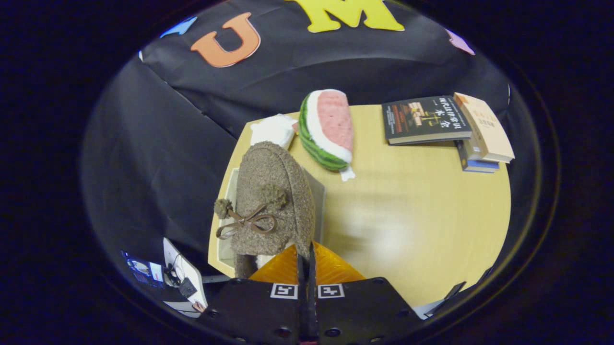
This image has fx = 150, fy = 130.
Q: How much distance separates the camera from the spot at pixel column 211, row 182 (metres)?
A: 0.901
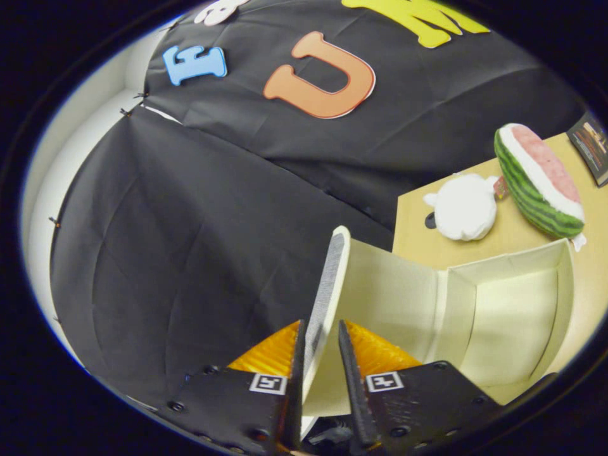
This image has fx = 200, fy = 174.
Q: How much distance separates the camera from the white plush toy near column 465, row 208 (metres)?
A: 0.318
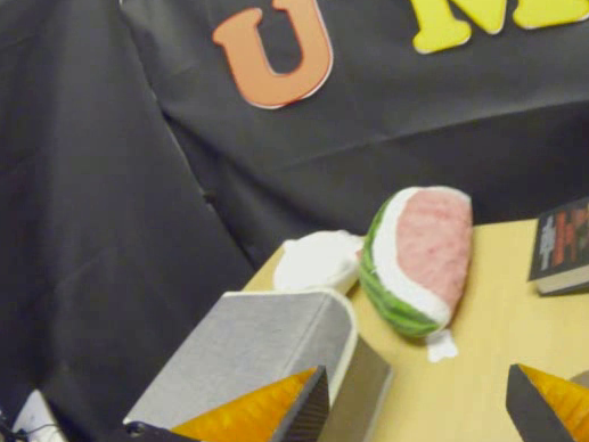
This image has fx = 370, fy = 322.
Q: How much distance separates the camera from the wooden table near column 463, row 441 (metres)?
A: 0.289
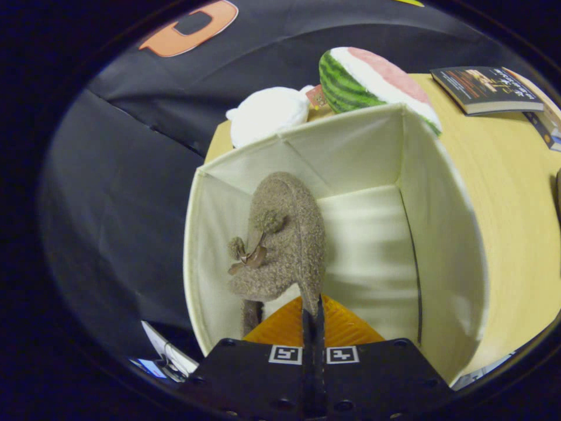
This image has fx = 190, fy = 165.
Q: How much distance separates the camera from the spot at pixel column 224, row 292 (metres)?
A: 0.162
